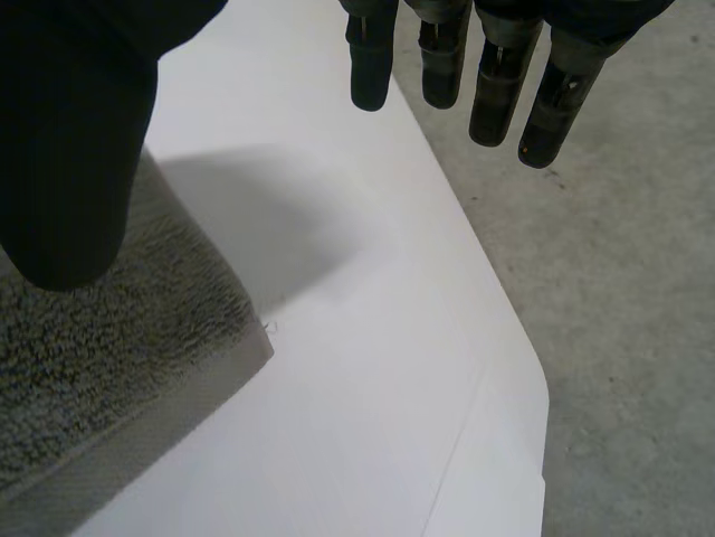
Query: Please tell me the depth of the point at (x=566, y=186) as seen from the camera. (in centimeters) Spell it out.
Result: forty-eight centimetres
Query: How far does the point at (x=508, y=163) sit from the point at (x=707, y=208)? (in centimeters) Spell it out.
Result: twenty centimetres
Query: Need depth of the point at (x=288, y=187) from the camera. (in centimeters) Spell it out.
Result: twenty-six centimetres
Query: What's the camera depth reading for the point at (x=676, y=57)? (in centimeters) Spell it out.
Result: forty-one centimetres
